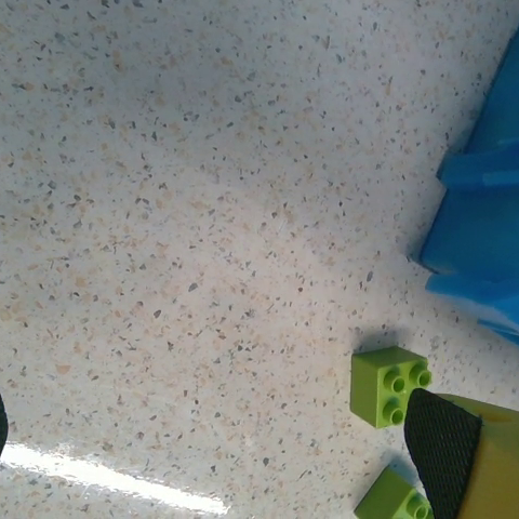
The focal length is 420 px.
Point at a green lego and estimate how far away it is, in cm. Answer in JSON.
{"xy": [386, 375], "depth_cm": 20.0}
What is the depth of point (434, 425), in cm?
8.3
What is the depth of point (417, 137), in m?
0.21
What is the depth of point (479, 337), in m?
0.25
